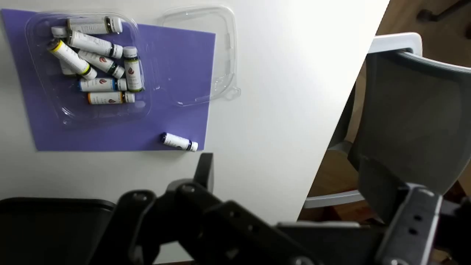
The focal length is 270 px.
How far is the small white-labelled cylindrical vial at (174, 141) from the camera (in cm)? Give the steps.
Physical span ≈ 8.0 cm
Opposite edges: (161, 137), (197, 148)
Span in the image = √((197 - 161)² + (148 - 137)²) = 38 px
Distance from the camera = focal length × physical span / span in the image = 270 × 8.0 / 38 = 56.8 cm
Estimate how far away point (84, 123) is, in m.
0.521
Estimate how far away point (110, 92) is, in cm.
48.3
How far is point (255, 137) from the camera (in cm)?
64.1
